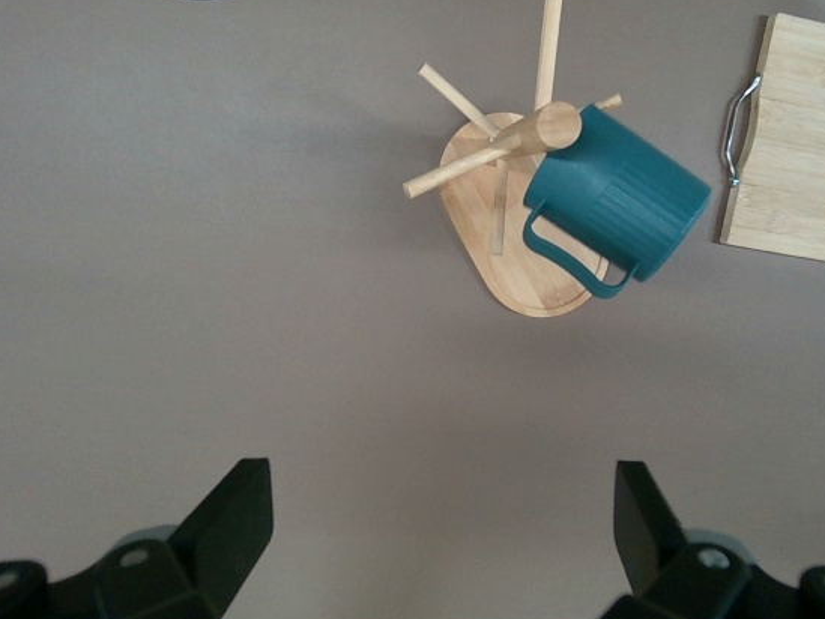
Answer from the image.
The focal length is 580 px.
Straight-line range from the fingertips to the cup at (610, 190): twenty-four centimetres.
